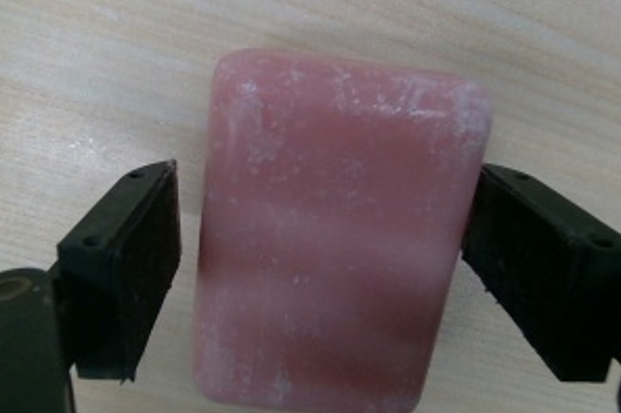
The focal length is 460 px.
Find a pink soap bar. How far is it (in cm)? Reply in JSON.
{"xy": [349, 139], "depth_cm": 7.3}
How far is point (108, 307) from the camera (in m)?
0.066
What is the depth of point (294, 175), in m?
0.074
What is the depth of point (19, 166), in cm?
11.6
